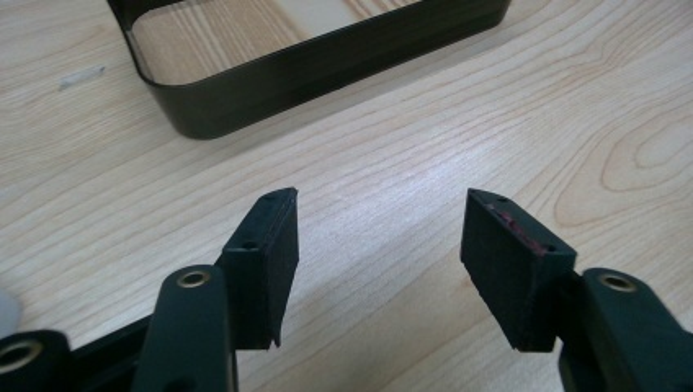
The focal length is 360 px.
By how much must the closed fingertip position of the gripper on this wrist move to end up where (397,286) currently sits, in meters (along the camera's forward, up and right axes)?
(0.009, -0.024, 0.008)

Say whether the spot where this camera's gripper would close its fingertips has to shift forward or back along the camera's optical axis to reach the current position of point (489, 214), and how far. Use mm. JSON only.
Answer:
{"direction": "back", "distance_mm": 30}

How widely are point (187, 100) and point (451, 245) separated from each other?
0.114 m

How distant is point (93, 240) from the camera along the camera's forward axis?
5.14 inches

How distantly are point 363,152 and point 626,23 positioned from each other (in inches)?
7.16

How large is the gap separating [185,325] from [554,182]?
0.480ft

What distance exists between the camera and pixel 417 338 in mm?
114

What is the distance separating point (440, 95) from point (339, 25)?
6.6cm

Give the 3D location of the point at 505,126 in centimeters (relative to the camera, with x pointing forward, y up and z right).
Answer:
(16.2, 3.2, 7.3)

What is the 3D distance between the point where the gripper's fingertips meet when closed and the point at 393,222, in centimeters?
2.4

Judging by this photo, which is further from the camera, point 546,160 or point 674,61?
point 674,61

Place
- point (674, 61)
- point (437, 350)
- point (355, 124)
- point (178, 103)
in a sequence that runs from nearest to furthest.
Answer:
point (437, 350) < point (178, 103) < point (355, 124) < point (674, 61)

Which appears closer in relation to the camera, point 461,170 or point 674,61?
point 461,170

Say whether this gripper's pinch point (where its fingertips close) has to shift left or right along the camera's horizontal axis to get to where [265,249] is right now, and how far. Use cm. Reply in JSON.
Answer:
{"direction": "left", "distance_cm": 2.6}

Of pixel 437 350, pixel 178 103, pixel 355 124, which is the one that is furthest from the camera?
pixel 355 124

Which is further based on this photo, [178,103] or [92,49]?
[92,49]

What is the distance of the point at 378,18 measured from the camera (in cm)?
15.3

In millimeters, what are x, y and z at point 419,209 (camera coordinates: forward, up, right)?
(139, -5, 28)

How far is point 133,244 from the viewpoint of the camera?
13.0cm

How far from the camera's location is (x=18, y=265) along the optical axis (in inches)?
4.94

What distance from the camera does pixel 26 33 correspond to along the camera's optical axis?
0.641 feet

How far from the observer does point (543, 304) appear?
7.0 centimetres

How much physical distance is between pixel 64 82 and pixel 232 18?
8.9 cm

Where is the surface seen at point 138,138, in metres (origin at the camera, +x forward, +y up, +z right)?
(0.157, 0.026, -0.093)

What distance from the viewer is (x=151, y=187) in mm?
143

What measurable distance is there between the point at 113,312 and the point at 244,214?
5.3 centimetres

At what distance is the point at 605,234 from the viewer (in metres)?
0.134
